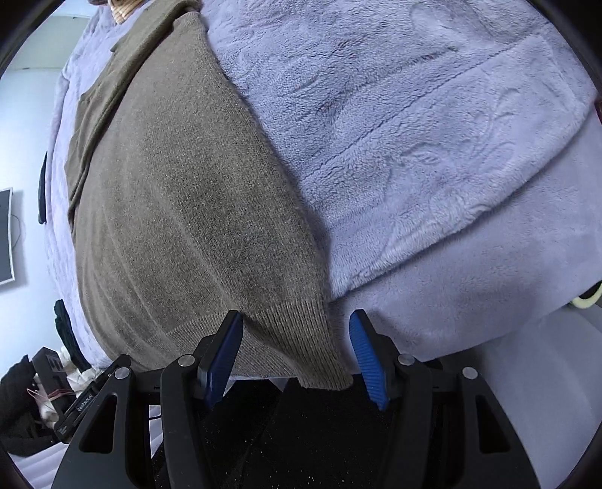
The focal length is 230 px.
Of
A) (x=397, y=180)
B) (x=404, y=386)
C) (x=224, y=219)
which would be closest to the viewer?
(x=404, y=386)

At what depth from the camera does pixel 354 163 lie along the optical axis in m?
0.084

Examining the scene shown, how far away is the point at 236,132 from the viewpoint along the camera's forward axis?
0.314 feet

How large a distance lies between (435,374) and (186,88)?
0.180 metres

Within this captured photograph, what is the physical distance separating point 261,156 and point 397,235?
0.067 meters

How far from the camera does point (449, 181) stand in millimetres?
71

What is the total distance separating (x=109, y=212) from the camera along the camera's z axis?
14.6 cm

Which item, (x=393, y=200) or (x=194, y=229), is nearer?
(x=393, y=200)

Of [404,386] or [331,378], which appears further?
[331,378]

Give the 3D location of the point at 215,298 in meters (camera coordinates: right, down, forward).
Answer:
(-0.049, 0.025, 0.132)

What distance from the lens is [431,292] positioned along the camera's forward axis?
0.300 feet

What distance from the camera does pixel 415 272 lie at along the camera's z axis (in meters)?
0.091

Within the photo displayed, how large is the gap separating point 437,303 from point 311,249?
6.5 centimetres

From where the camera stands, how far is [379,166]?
0.265 feet

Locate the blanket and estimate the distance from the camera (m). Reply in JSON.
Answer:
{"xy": [414, 131], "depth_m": 0.069}

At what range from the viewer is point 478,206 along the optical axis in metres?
0.066

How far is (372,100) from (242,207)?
0.244 ft

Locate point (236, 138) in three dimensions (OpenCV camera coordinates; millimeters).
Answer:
(-28, -55, 96)

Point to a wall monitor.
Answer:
(5, 236)
